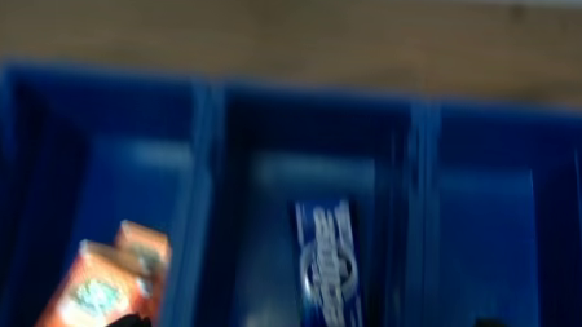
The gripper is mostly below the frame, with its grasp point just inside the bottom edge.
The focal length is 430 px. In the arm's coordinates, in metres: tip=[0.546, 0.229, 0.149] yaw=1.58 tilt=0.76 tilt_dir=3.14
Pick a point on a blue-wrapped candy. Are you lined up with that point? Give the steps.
Blue-wrapped candy: at (329, 269)
Where the gripper would land if lowered vertically: (312, 309)
Gap right in the picture: about 0.008 m
Gap up in the picture: about 0.021 m
Picture right, in the arm's axes = (cos(yaw), sin(yaw)) = (cos(1.58), sin(1.58)) = (-0.009, 1.000)
Picture up, in the arm's axes = (-sin(yaw), cos(yaw)) = (-1.000, -0.009)
Move = gap right * picture right + gap up * picture up = 0.008 * (-0.009, 1.000) + 0.021 * (-1.000, -0.009) = (-0.021, 0.008) m
Target = tip + move = (0.546, 0.229) + (-0.021, 0.008) = (0.525, 0.237) m
Distance to move = sqrt((-0.021)^2 + 0.008^2) = 0.022 m
Lined up (within 0.02 m)? 0.022 >= 0.02, so no
